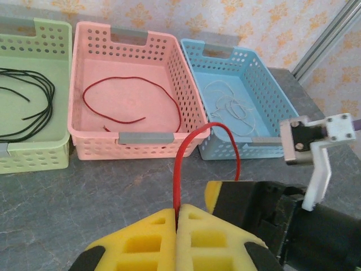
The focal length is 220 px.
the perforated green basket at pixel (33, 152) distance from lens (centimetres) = 28.3
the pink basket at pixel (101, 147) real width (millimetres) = 213
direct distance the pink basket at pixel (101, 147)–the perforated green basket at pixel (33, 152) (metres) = 0.085
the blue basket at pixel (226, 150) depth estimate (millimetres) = 395
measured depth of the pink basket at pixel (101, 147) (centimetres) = 32.7
